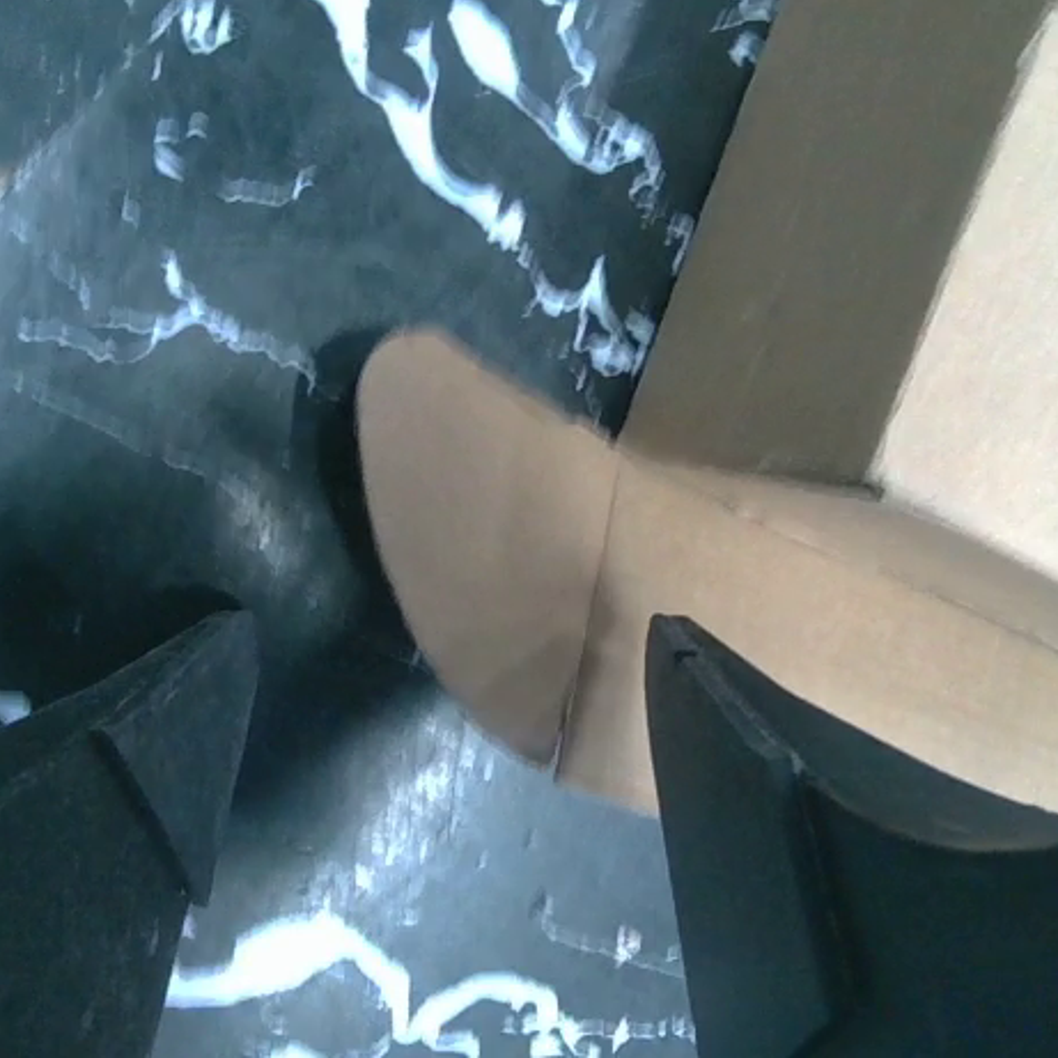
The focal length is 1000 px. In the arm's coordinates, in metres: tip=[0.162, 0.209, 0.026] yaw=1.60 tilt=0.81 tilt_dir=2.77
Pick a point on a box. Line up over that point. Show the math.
Box: pixel (561, 535)
Spot straight below the gripper: (414, 617)
Gap right in the image ≈ 0.027 m
Gap up in the image ≈ 0.011 m
Image right, in the arm's axes = (cos(yaw), sin(yaw)) = (cos(1.60), sin(1.60)) = (-0.029, 1.000)
Image up, in the arm's axes = (-sin(yaw), cos(yaw)) = (-1.000, -0.029)
Move = gap right × image right + gap up × image up = 0.027 × (-0.029, 1.000) + 0.011 × (-1.000, -0.029) = (-0.012, 0.027) m
New position = tip + move = (0.162, 0.209) + (-0.012, 0.027) = (0.150, 0.236) m
Distance to move = √((-0.012)² + 0.027²) = 0.030 m
Lined up before the move (within 0.02 m)? 0.030 ≥ 0.02, so no
